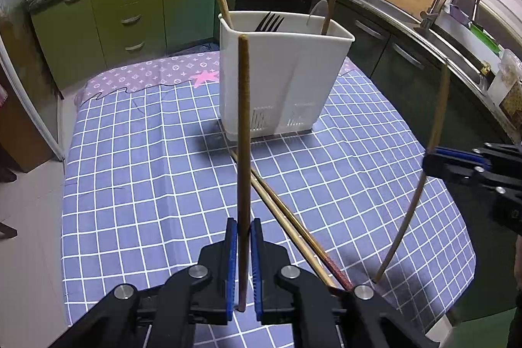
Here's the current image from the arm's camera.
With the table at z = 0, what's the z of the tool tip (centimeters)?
12 centimeters
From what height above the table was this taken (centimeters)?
25 centimeters
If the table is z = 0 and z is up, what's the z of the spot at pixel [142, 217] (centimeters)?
0 centimeters
